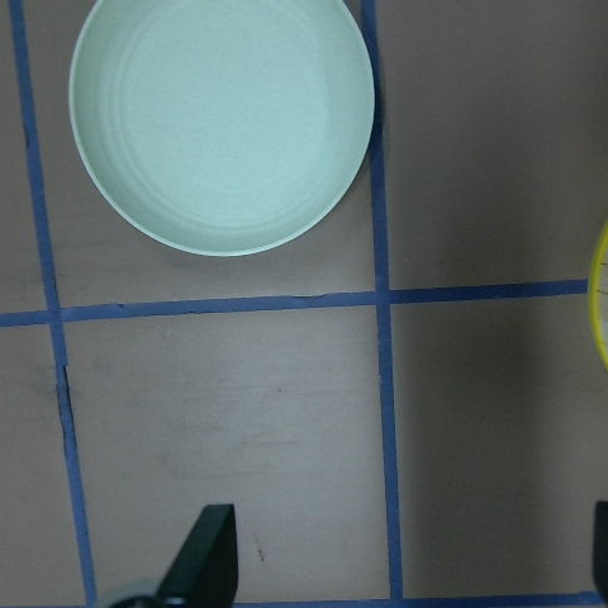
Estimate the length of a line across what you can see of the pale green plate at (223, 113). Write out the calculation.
True span ≈ 19.8 cm
Edge pixels: (72, 127), (370, 127)
Apparent span = 370 - 72 = 298 px
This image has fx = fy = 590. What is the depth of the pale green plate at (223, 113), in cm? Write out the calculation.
Distance = focal length · true span / apparent span = 590 · 19.8 / 298 = 39.2 cm
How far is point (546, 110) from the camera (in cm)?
39.6
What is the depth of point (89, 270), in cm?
42.7
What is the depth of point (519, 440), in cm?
43.0
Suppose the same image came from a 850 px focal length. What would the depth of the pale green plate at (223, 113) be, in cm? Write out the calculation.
Distance = focal length · true span / apparent span = 850 · 19.8 / 298 = 56.5 cm
